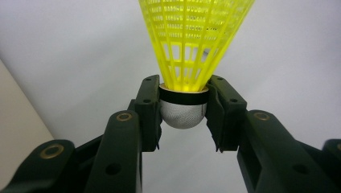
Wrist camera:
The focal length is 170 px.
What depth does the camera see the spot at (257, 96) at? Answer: 18.9 cm
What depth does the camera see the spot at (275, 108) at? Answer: 19.0 cm
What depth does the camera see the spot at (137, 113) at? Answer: 7.7 cm
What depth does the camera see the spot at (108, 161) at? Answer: 5.2 cm
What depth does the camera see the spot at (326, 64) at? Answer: 20.1 cm
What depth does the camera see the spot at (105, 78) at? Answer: 17.6 cm
